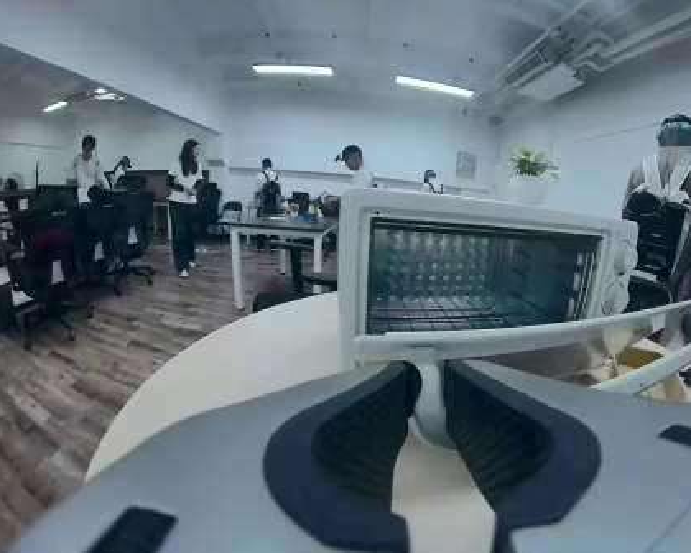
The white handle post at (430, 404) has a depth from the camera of 11 cm.
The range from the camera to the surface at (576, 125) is 194 cm.
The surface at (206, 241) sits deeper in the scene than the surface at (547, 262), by 433 cm.
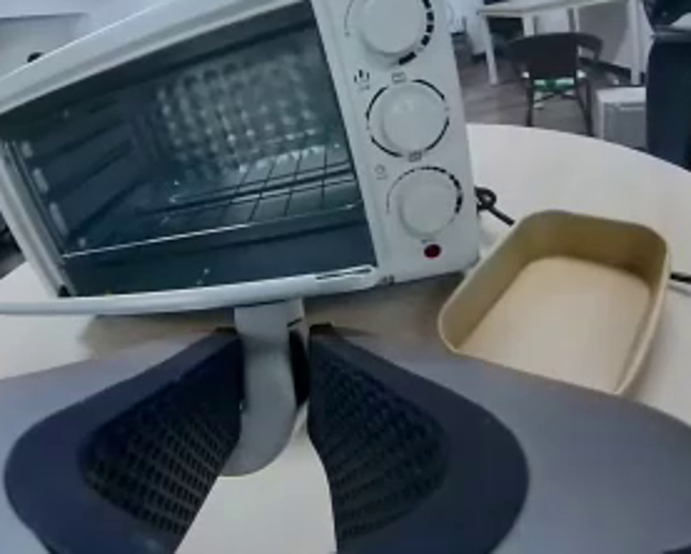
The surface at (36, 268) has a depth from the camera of 32 cm.
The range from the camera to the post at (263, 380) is 12 cm.
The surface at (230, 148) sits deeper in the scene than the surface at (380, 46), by 31 cm.
